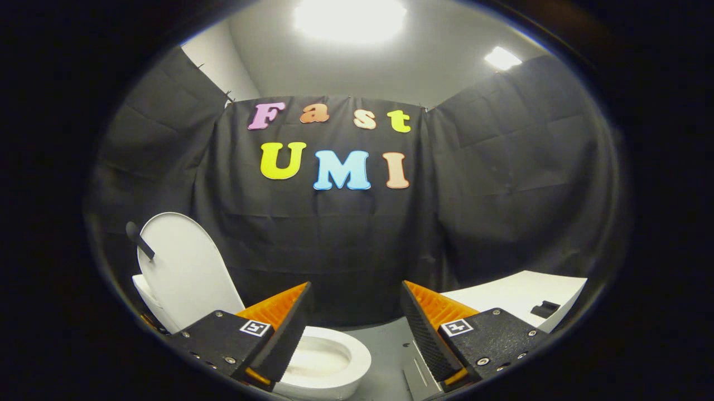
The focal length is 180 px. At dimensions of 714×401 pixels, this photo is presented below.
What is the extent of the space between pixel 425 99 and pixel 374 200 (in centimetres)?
217.2

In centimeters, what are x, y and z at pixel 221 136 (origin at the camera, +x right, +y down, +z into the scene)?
(-105.8, -61.7, 96.4)

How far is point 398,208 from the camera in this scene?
1.127m

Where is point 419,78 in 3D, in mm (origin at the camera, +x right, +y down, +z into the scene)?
(770, -2010, 1776)

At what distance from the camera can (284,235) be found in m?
0.937

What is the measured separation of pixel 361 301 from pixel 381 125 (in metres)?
1.415

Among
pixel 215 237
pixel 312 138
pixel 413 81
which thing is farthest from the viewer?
pixel 413 81

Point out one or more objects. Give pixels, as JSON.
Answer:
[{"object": "small dark handle", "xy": [139, 239]}, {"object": "white counter", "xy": [519, 292]}]

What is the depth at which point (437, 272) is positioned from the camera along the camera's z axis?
3.385ft

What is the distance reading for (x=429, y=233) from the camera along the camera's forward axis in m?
1.085

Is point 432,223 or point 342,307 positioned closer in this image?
point 342,307

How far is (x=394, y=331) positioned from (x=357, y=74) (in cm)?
316.1

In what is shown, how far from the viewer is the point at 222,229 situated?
85.4cm

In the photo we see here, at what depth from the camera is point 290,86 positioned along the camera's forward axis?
209.0 cm

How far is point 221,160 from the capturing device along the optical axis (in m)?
0.932

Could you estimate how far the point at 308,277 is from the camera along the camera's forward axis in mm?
907

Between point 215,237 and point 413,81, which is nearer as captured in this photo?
point 215,237

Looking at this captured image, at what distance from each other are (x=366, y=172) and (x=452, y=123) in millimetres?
799
